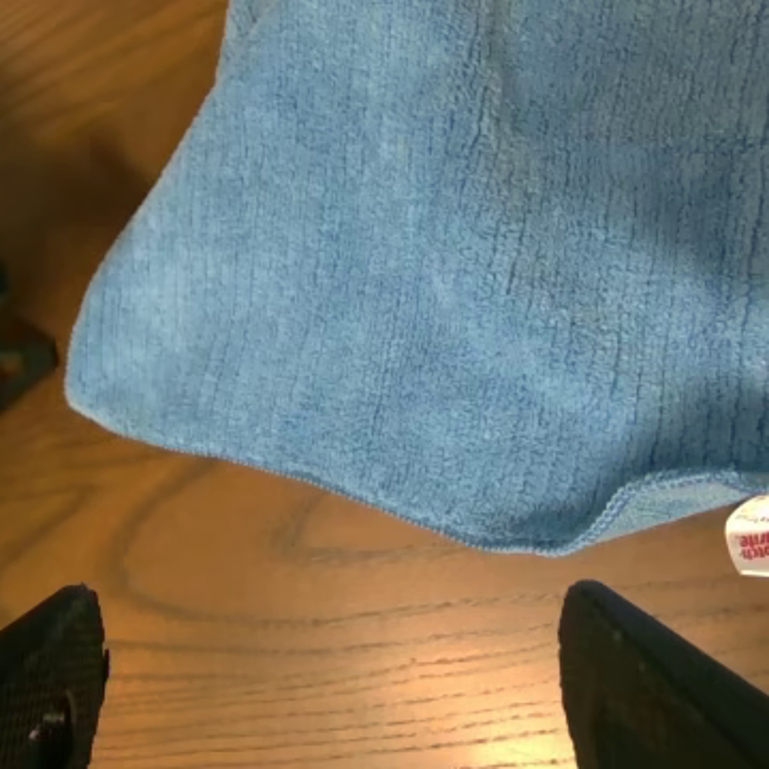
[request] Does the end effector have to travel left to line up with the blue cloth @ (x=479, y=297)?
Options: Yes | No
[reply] No
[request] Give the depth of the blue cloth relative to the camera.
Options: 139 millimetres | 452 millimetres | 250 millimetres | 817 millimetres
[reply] 250 millimetres
